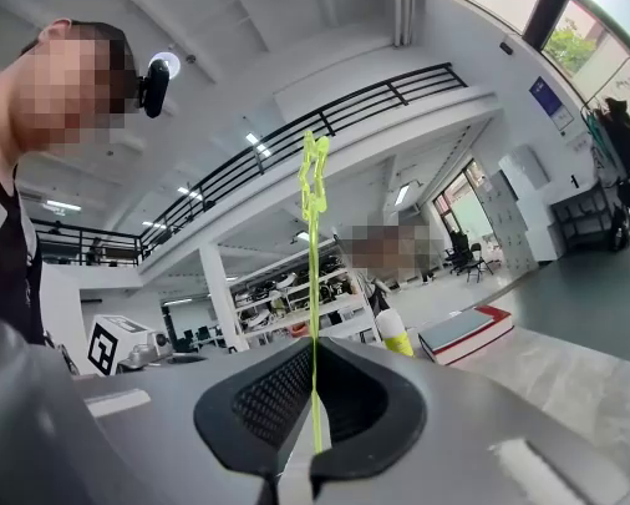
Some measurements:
Hey, which is nearer the camera, the spot at pixel x=470, y=129 or the spot at pixel x=389, y=124?
=> the spot at pixel x=389, y=124
Tell me the distance from the viewpoint to the spot at pixel x=472, y=343. Roughly is fine.
=> 0.4 metres
Estimate the depth separation of the spot at pixel x=228, y=183 relative to the spot at pixel x=303, y=278. Roughly is fine.
=> 0.5 metres
Tell me how far into the scene the spot at pixel x=280, y=153 sits, measured from the camera. Roughly is fine.
=> 3.0 metres
Between the spot at pixel x=470, y=129 and the spot at pixel x=245, y=306, what's the distance? Roughly is fine.
=> 5.2 metres
